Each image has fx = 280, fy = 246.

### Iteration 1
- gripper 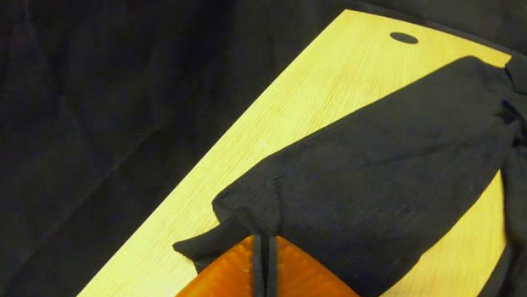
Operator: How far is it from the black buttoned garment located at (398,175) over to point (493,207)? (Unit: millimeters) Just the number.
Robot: 98

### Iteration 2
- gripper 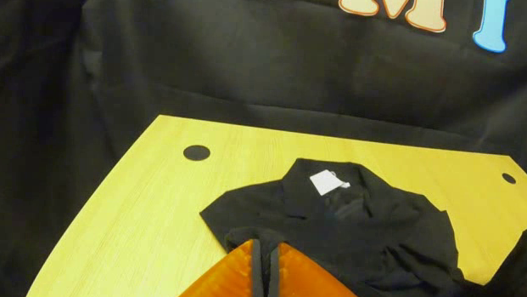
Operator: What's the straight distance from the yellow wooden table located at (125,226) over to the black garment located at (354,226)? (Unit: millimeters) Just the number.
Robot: 305
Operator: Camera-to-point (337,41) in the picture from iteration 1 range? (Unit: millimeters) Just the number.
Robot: 372
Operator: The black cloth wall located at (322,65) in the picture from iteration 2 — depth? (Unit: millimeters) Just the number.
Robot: 678
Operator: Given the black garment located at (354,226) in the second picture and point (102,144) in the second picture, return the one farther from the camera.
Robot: point (102,144) in the second picture
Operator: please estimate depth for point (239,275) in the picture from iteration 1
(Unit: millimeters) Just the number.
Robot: 99
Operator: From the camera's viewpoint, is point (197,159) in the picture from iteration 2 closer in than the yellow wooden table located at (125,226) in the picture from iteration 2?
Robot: no
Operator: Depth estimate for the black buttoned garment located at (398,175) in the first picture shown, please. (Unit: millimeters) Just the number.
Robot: 183
